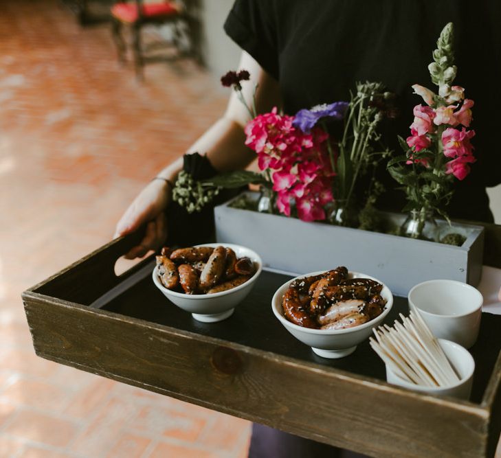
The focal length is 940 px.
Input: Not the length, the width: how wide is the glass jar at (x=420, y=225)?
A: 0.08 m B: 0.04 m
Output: B
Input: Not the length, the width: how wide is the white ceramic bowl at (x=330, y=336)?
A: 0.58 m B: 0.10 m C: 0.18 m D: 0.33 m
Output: B
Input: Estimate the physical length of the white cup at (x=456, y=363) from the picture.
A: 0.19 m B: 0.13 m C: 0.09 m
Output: C
